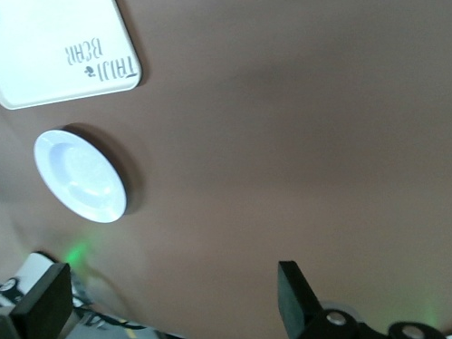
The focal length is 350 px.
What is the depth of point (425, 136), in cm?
38.8
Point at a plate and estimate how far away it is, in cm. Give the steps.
Location: (74, 169)
Edges: (39, 135), (119, 216)
Span in the image = √((119 − 39)² + (216 − 135)²) = 114 px
Real span ≈ 22.0 cm
Distance = focal length × real span / span in the image = 350 × 22.0 / 114 = 67.5 cm
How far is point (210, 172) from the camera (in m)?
0.564
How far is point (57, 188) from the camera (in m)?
0.754
